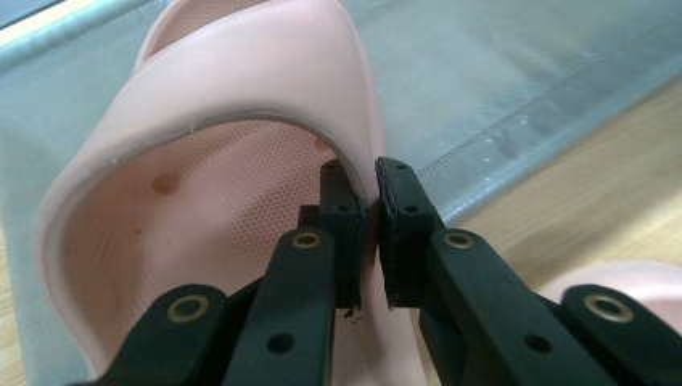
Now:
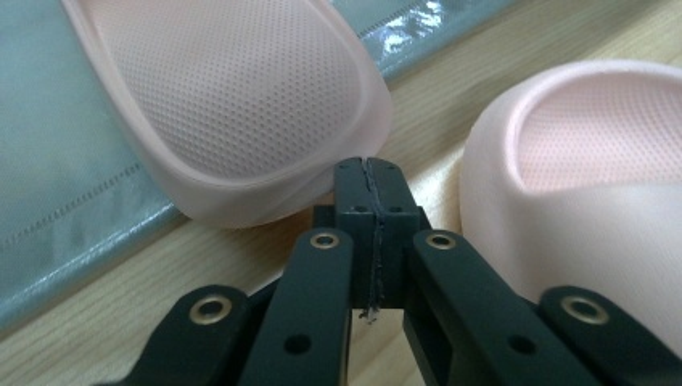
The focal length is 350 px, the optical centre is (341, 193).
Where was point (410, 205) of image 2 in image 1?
on the gripper
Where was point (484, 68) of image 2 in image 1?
[538, 218]
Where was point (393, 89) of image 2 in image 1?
hidden
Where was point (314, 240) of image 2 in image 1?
on the gripper
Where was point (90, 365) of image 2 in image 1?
out of view
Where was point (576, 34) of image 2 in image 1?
[642, 181]
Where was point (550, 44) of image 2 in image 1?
[612, 191]
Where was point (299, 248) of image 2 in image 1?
on the gripper
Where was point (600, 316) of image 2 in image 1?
on the gripper
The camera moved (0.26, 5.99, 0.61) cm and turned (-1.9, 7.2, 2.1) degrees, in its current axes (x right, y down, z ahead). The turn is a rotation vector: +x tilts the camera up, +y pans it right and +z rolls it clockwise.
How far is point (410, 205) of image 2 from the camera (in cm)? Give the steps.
Same point in image 1: it moves with the camera, so can't triangulate
Estimated depth ≈ 8.6 cm
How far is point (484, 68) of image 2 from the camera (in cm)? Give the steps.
Same point in image 1: (538, 218)
Lens distortion: small
With the camera's turn undone = (538, 218) rotated by (1.9, -7.2, -2.1) degrees = (484, 199)
Disparity in y = 199 − 68 = 131 px
Pixels from centre = 199 − 193 = 6 px
Depth = (focal length × move down − pixels from centre × move ahead) / disparity = (350 × 5.99 − 6 × 0.61) / 131 = (2096.5 − 3.66) / 131 = 2092.84 / 131 = 16.0 cm
